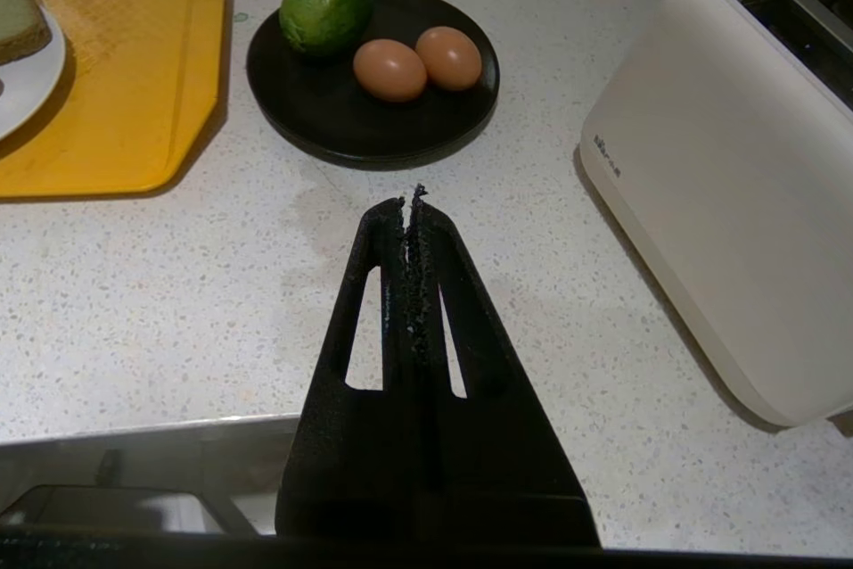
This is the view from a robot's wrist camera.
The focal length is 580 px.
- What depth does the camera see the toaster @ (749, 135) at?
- Roughly 28.6 cm from the viewpoint.
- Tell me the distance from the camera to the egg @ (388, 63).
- Close to 42.8 cm.
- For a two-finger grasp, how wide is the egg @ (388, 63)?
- Just about 5.4 cm.
